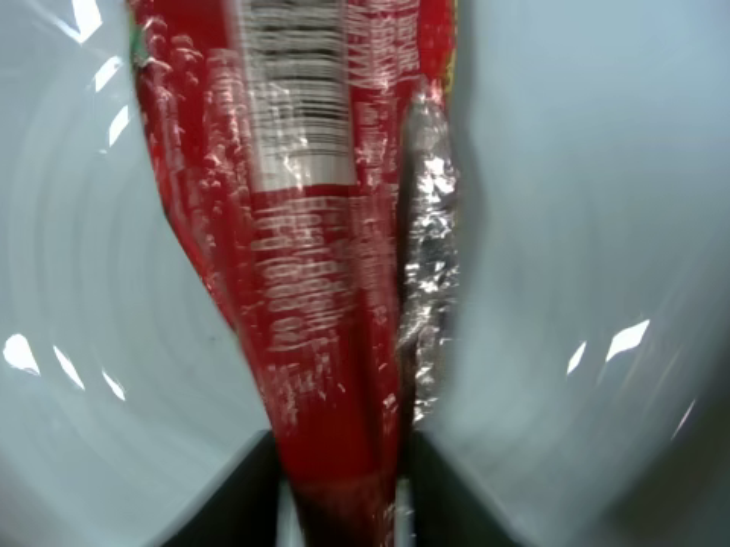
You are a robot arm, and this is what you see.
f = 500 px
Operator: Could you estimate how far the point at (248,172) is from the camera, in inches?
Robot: 2.7
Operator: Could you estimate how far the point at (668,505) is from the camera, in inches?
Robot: 3.9
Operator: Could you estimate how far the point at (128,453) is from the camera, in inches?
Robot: 3.7
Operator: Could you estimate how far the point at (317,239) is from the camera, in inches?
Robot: 2.8
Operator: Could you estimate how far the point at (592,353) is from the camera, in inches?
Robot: 3.6
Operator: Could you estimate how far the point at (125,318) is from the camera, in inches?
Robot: 3.5
